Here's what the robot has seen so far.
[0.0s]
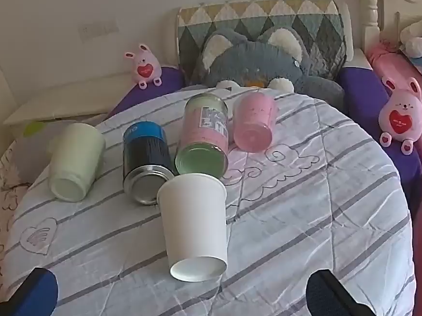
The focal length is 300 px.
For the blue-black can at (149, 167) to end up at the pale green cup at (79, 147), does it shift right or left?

Left

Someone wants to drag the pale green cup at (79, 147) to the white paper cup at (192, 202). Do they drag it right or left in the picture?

Right

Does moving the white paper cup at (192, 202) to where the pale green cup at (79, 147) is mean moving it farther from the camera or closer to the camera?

Farther

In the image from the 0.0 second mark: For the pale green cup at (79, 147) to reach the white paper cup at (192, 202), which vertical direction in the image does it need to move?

Down

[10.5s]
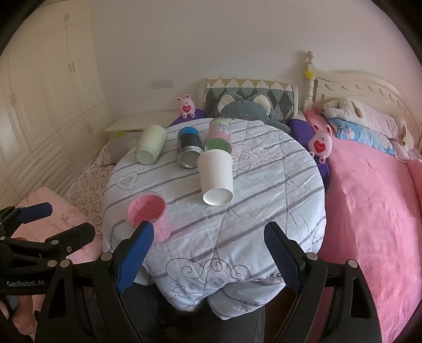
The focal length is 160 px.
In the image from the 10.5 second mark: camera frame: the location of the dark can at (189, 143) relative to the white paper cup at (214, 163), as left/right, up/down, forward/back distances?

Left by 5.3 cm, up by 5.3 cm, forward by 6.9 cm

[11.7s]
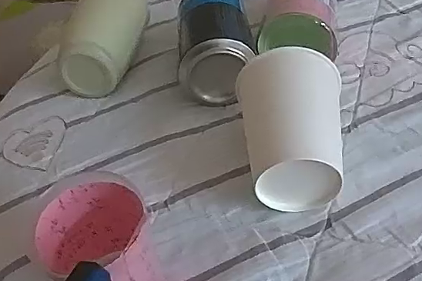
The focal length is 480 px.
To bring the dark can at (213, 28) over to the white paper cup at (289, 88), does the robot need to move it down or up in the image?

Down

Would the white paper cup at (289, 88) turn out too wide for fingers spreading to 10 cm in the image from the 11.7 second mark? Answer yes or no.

No

